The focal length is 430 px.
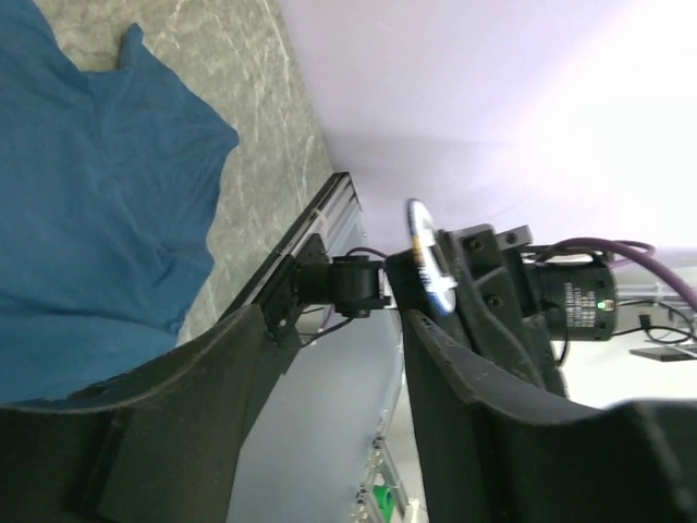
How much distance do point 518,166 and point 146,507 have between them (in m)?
0.776

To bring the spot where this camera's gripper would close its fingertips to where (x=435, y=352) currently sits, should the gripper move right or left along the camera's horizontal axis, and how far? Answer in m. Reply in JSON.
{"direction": "right", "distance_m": 0.027}

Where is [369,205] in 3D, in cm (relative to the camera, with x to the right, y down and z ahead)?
(4.7, -12.2, 88.7)

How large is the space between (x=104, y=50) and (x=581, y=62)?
61.8 centimetres

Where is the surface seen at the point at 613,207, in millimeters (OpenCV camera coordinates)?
(465, -99, 736)

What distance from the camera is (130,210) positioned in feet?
1.305

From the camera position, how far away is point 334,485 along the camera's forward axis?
76.0 cm

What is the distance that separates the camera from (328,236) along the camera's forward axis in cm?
77.1

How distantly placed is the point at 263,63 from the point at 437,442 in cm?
63.0

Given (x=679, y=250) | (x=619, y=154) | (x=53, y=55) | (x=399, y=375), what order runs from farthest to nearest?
1. (x=399, y=375)
2. (x=679, y=250)
3. (x=619, y=154)
4. (x=53, y=55)

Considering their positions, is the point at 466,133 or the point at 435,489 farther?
the point at 466,133

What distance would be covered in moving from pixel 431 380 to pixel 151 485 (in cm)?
6.0

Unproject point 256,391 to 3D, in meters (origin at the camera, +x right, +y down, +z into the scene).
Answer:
(-0.120, 0.169, 0.565)

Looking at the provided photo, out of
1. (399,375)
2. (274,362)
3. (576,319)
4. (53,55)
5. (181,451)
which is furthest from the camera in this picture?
(399,375)

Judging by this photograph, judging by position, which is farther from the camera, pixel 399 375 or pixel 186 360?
pixel 399 375

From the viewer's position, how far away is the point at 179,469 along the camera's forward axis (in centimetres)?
8.1

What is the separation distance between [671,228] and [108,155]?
33.59 inches

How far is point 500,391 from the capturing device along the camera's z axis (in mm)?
77

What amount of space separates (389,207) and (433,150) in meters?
0.155

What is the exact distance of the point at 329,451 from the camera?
0.742m

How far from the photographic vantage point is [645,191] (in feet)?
2.311

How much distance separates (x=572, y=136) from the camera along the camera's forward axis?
685 millimetres

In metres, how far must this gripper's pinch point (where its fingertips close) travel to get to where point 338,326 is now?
0.556

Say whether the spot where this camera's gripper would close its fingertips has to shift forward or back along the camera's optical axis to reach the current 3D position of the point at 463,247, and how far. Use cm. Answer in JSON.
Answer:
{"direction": "forward", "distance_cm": 6.1}

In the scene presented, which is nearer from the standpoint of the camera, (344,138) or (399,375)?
(344,138)

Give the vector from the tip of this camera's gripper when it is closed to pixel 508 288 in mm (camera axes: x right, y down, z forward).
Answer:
(87, -6, 66)

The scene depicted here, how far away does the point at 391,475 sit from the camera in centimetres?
93.5
